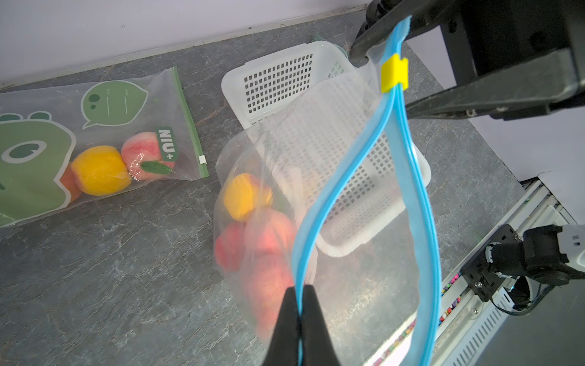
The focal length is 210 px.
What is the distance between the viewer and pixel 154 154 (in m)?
0.338

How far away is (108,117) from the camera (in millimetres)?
359

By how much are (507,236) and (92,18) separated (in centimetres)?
99.4

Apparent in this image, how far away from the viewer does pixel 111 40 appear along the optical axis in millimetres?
452

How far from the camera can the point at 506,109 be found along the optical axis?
100 mm

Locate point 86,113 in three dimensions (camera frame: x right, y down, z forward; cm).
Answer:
(-34.5, -10.9, 35.4)

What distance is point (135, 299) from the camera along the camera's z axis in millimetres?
328

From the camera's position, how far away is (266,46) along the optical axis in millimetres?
550

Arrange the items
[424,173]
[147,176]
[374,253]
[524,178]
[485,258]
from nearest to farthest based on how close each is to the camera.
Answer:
[147,176]
[424,173]
[374,253]
[485,258]
[524,178]

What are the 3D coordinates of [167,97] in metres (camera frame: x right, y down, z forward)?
(-0.240, -0.155, 0.406)

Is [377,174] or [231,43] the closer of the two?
[377,174]

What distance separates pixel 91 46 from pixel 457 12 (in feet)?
2.089

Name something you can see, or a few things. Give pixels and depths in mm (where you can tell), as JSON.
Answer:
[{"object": "blue zipper strip", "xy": [300, 270], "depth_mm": 86}, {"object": "yellow fruit", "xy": [244, 196]}]

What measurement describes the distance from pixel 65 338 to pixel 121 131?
28.9 cm

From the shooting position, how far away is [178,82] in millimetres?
415

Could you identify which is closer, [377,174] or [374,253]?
[374,253]

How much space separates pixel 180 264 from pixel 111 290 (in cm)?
9.8

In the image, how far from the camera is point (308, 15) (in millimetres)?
632
